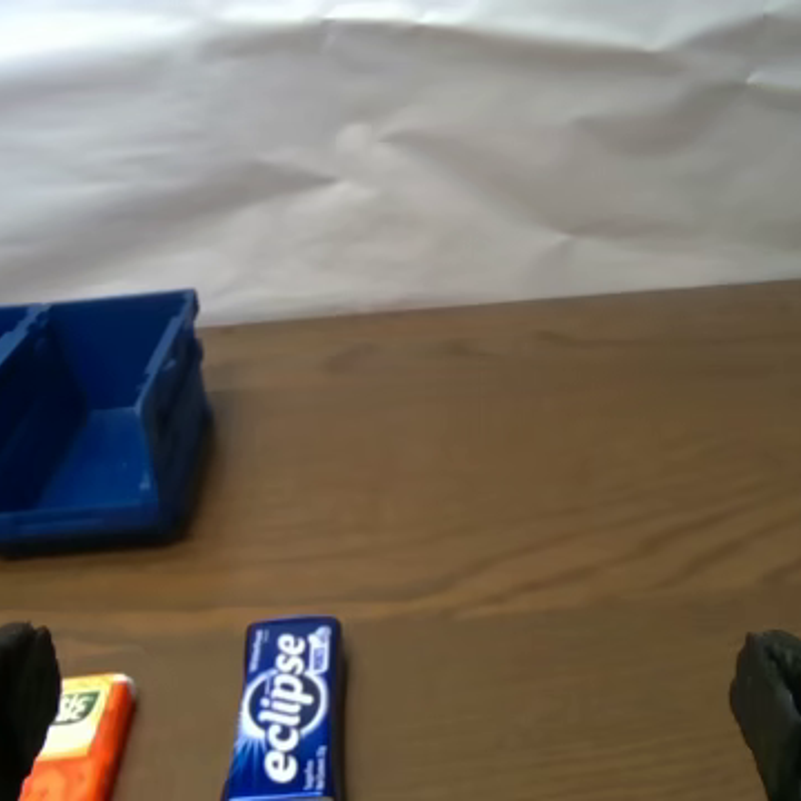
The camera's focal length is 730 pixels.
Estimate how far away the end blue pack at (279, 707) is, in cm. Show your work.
True size ≈ 3.6 cm
Endpoints: (241, 707), (343, 707)
Size in pixels = 343 − 241 = 102 px
Distance = focal length × true size / size in pixels = 730 × 3.6 / 102 = 25.8 cm
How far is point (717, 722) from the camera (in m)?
0.272
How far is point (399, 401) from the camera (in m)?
0.496
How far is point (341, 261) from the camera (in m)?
0.595
